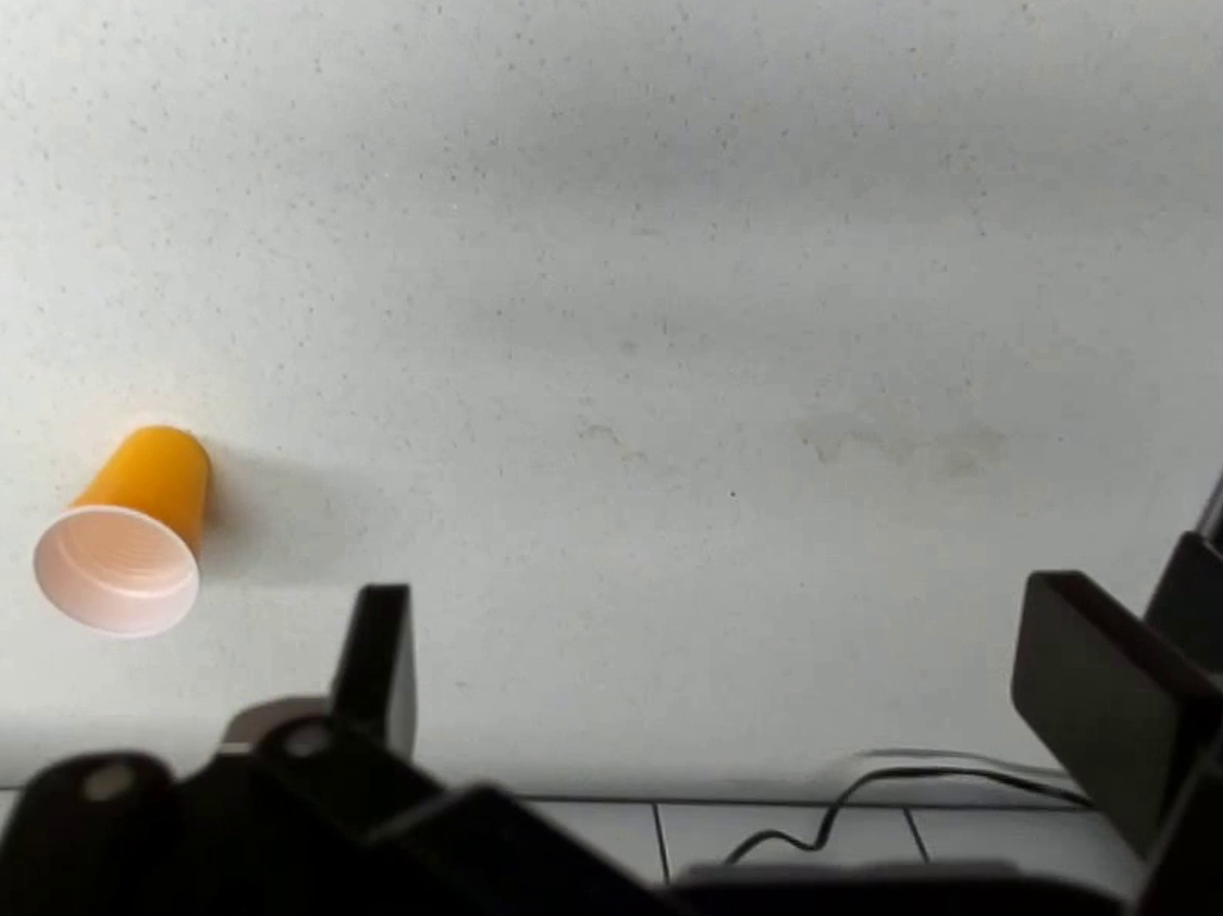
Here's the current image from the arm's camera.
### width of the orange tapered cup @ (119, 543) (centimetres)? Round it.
8 cm

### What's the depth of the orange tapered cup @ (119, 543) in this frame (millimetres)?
660 mm

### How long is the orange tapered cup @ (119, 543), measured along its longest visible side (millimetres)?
121 mm

